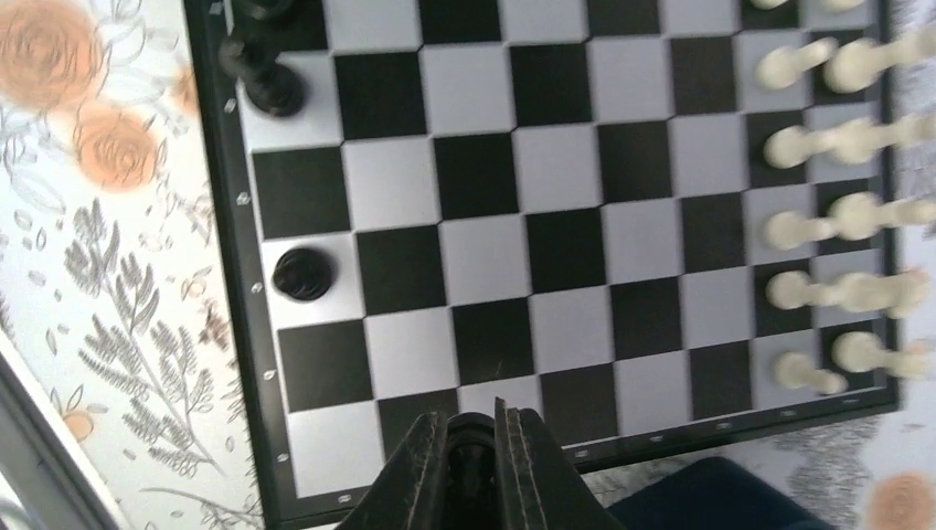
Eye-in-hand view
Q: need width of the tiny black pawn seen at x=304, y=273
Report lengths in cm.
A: About 1.9 centimeters, judging by the image.
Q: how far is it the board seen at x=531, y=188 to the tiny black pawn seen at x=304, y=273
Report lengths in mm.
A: It's about 89 millimeters.
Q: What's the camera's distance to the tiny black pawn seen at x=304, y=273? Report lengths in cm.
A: About 16.3 centimeters from the camera.
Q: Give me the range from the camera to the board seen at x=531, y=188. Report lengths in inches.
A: Looks like 7.2 inches.
